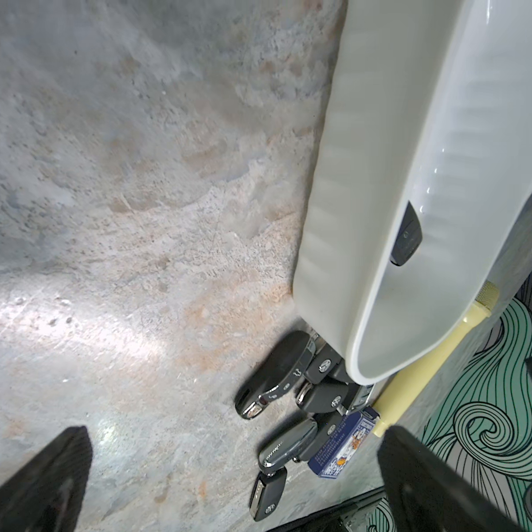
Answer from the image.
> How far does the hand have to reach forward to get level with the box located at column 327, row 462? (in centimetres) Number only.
16.0
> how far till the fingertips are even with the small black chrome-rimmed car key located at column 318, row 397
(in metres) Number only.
0.135
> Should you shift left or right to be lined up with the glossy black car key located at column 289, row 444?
right
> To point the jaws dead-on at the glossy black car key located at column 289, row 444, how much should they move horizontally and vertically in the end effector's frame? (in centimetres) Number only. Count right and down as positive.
(5.3, 17.6)
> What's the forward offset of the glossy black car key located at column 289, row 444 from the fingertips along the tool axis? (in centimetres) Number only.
11.9
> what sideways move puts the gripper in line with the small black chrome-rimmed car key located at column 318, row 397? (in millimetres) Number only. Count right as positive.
80
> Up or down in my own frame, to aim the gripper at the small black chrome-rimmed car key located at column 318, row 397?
down
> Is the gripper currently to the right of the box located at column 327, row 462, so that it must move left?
No.
